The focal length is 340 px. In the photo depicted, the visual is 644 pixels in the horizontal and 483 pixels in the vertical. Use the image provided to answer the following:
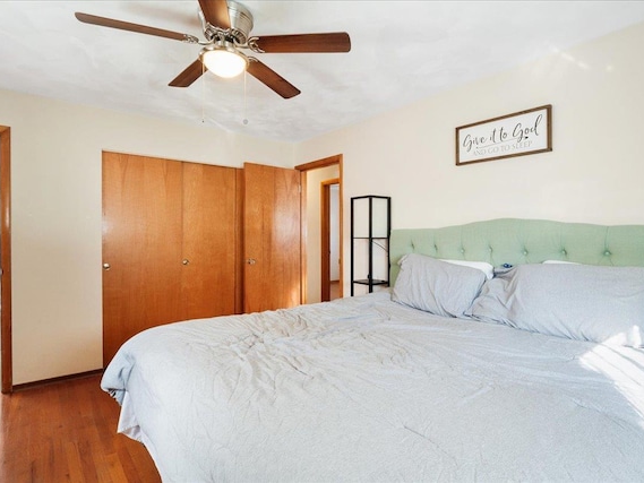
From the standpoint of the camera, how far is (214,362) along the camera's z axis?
1224mm

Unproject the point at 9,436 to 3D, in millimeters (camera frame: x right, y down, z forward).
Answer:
(-1906, 1187, 2009)

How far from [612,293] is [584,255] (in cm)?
44

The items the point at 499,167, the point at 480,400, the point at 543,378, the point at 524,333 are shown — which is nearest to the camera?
the point at 480,400

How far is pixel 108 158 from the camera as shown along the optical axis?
9.94 ft

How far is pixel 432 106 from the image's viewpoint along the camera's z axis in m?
2.71

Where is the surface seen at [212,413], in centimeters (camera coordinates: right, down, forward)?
(-31, 48, 94)

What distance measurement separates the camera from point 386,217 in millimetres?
3118

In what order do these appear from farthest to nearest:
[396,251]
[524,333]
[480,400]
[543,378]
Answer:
[396,251]
[524,333]
[543,378]
[480,400]

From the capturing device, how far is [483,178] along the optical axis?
94.9 inches

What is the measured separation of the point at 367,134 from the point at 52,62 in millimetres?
2452

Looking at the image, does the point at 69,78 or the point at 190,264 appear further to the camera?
the point at 190,264

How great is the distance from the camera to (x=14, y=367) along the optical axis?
8.56ft

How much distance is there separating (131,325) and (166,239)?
874 mm

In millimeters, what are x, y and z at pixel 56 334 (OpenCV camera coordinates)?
(-2230, 777, 2771)

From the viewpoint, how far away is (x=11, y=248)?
8.47 ft

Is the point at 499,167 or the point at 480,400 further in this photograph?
the point at 499,167

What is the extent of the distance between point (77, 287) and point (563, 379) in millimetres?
3385

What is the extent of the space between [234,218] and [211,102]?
1328mm

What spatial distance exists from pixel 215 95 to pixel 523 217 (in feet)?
7.97

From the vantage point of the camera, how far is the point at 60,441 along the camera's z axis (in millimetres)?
1950

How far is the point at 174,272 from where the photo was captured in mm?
3379

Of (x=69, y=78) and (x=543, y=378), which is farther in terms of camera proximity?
(x=69, y=78)
